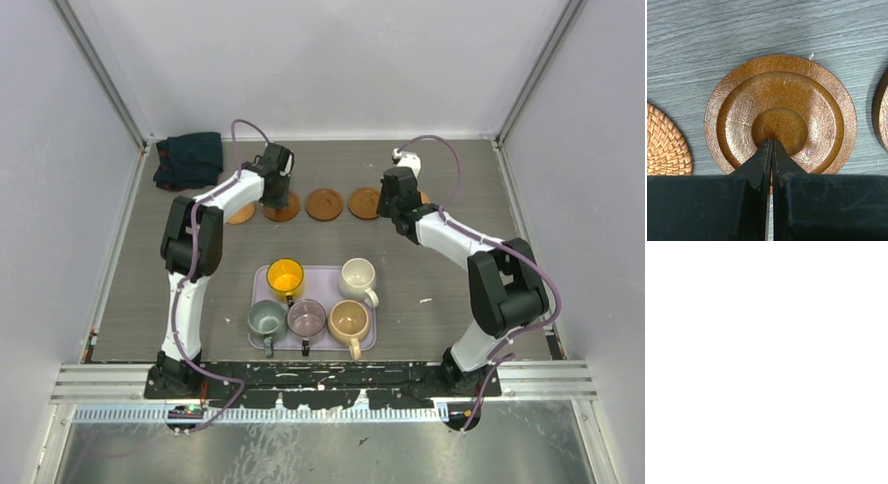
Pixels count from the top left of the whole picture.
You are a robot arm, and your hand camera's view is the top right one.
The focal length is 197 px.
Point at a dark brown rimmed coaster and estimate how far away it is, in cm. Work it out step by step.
Location: (781, 113)
Opposite edges: (705, 114), (855, 114)
Size in pixels = 855 - 705 = 150 px
Actual size ≈ 10.3 cm
Depth = focal length × actual size / size in pixels = 197 × 10.3 / 150 = 13.5 cm
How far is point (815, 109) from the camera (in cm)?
13.7
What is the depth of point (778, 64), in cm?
12.5
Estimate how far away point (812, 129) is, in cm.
14.2
